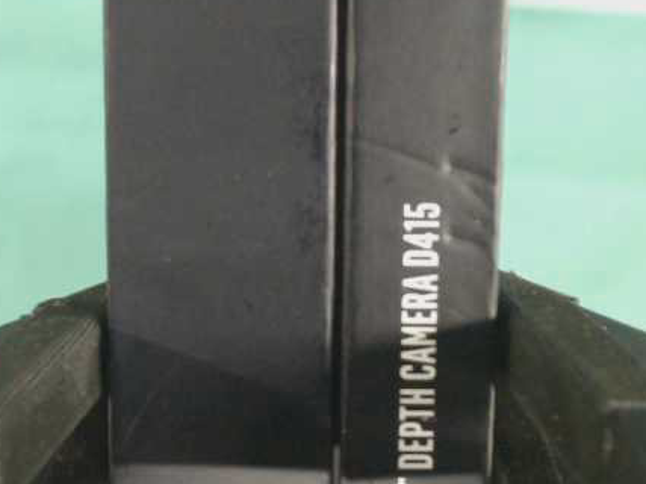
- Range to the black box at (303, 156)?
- 0.107 m
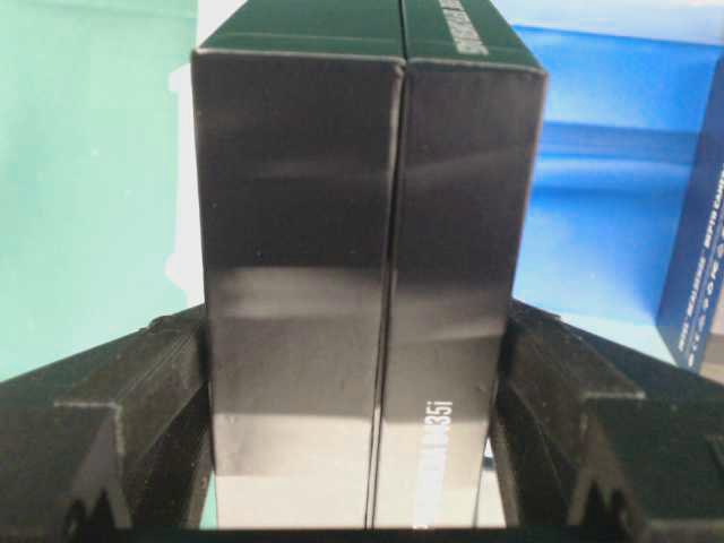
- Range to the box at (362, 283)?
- 0.110 m
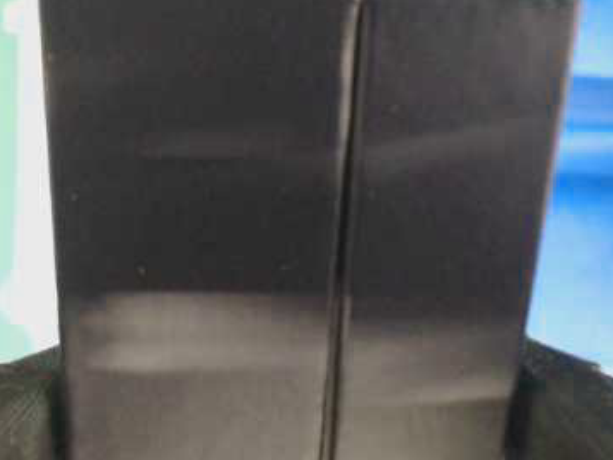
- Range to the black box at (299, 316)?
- 0.116 m
